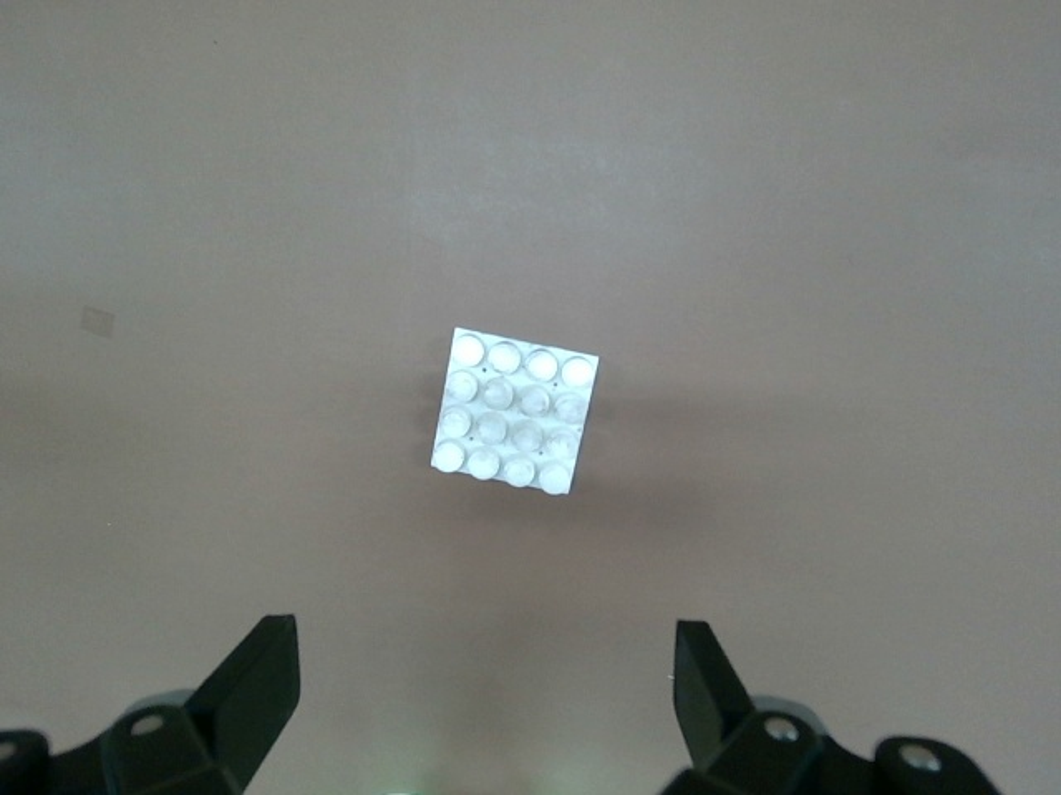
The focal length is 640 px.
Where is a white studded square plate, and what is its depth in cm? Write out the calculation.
Location: (514, 413)
Edges: (443, 398), (585, 427)
Size in pixels = √((585 - 443)² + (427 - 398)²) = 145 px
Real size ≈ 12.6 cm
Depth = focal length × real size / size in pixels = 640 × 12.6 / 145 = 55.6 cm
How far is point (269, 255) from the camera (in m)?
0.557
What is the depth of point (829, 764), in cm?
10.6
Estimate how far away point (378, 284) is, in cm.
55.9
